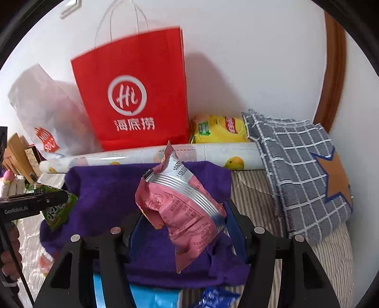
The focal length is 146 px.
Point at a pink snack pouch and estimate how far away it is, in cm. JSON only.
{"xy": [182, 208], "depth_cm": 9.2}
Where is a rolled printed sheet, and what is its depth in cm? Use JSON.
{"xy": [213, 151], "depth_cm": 28.0}
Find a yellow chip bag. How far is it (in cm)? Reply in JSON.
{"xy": [218, 128], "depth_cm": 33.7}
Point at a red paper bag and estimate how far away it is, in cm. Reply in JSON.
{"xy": [132, 94], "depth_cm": 23.7}
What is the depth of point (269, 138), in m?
0.237
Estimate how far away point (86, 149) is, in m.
0.323
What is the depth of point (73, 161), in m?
0.282
